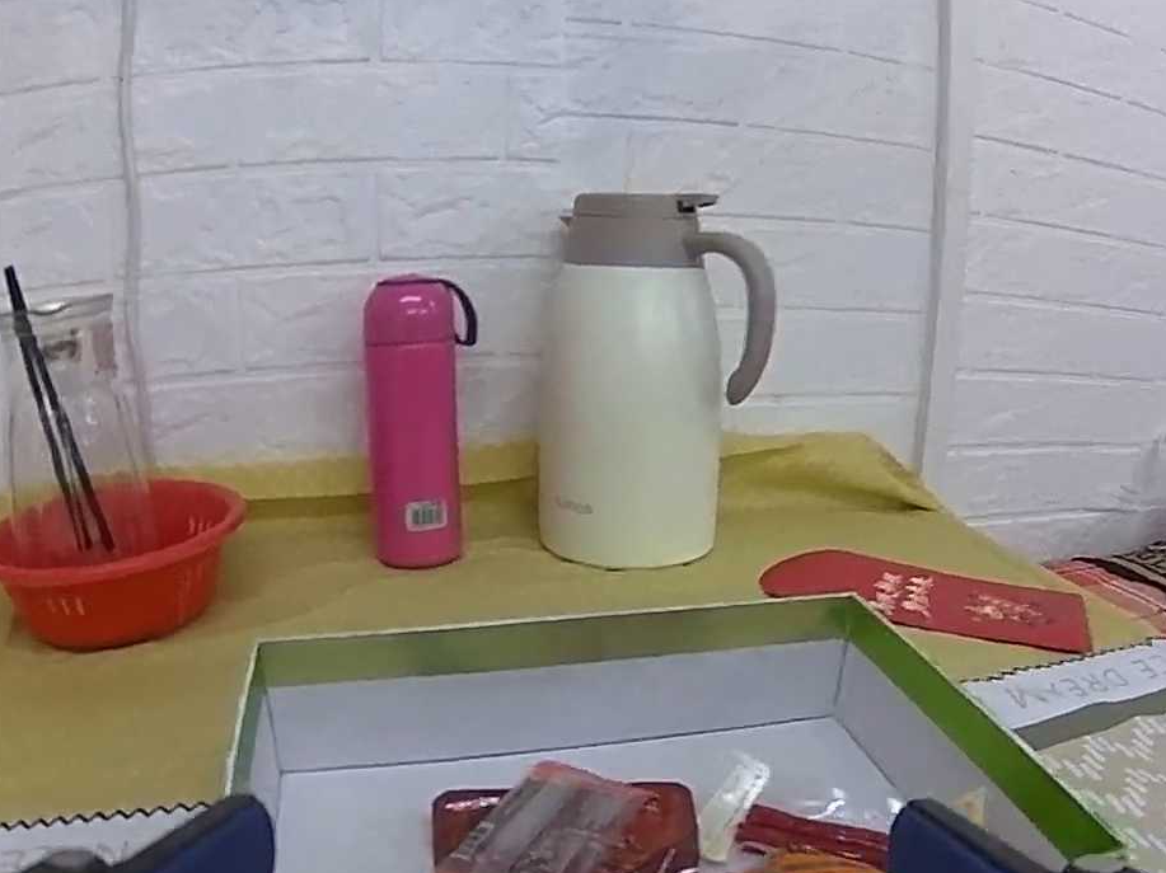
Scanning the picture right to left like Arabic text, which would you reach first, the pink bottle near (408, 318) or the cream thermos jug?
the cream thermos jug
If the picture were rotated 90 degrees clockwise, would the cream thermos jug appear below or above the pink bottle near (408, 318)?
below
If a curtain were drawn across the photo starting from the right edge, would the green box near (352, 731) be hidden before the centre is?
no
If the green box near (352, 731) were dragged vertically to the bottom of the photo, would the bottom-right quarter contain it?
no
